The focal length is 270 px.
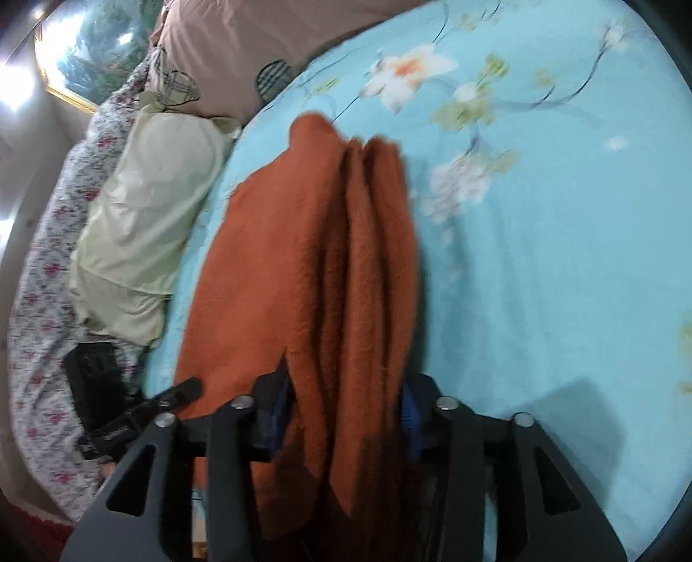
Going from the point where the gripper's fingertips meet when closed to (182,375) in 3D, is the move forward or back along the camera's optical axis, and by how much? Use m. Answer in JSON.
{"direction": "forward", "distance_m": 0.057}

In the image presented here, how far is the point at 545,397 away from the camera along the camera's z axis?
69 mm

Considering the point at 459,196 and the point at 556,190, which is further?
the point at 459,196

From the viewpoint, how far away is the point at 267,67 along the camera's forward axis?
1.152ft

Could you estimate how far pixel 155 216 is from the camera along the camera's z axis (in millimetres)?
452

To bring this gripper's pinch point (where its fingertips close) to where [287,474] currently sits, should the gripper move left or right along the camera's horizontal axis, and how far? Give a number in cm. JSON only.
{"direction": "left", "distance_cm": 2.2}

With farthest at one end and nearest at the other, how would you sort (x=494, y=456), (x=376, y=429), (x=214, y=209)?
(x=214, y=209), (x=376, y=429), (x=494, y=456)

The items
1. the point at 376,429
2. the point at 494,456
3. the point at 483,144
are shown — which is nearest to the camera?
the point at 494,456

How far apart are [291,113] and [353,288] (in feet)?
1.167

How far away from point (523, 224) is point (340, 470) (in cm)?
13.0

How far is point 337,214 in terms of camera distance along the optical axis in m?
0.115

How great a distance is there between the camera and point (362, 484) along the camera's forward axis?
76 mm

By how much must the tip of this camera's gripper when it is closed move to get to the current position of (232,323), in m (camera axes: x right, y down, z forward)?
(-0.077, -0.011, 0.044)

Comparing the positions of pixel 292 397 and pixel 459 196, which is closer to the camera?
pixel 292 397

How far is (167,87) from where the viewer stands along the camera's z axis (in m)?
0.403

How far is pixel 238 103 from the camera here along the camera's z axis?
454mm

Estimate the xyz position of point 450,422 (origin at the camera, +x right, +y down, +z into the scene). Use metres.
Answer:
(0.032, 0.040, 0.067)

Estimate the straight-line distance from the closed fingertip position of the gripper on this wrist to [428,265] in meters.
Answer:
0.064

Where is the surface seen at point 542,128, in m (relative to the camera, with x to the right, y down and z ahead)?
(0.116, -0.091, 0.102)

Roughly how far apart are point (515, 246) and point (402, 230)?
5.5cm

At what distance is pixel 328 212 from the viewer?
112 mm

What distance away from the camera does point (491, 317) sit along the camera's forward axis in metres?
0.101

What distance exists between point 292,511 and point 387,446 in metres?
0.048

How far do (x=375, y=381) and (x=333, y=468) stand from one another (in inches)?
1.47

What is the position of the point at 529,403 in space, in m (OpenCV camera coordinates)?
(0.069, 0.043, 0.073)

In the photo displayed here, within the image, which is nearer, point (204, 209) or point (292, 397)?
point (292, 397)

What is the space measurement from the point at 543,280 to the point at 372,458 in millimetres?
96
